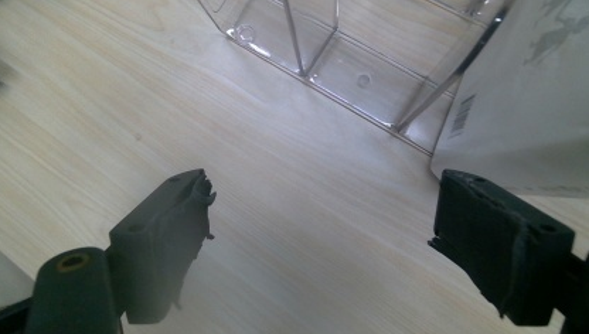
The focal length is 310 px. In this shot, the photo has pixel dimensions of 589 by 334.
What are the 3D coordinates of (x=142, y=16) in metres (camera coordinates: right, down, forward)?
(-0.130, -0.129, 0.261)

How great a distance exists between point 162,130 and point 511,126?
0.234 metres

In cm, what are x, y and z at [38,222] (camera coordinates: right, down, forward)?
(-21.8, 4.8, 26.0)

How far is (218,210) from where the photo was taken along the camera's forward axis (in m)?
0.239

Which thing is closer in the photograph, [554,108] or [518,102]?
[554,108]

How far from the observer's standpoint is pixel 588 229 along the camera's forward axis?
20.2cm

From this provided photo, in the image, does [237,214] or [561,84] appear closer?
[561,84]

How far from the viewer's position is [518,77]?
0.136 meters

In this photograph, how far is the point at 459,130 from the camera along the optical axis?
18.1 centimetres

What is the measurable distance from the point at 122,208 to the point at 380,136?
0.212m

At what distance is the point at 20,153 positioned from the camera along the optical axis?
10.56 inches

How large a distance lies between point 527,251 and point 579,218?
19.7 cm

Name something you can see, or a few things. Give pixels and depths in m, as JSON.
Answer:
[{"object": "white packet", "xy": [523, 89], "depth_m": 0.128}, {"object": "organizer", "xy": [327, 47], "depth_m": 0.236}]

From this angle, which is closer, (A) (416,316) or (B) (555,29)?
(B) (555,29)

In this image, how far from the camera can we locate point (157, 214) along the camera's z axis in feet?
0.230

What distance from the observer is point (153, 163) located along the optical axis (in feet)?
0.818

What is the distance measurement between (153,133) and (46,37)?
0.142m

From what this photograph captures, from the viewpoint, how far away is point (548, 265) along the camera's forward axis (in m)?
0.064
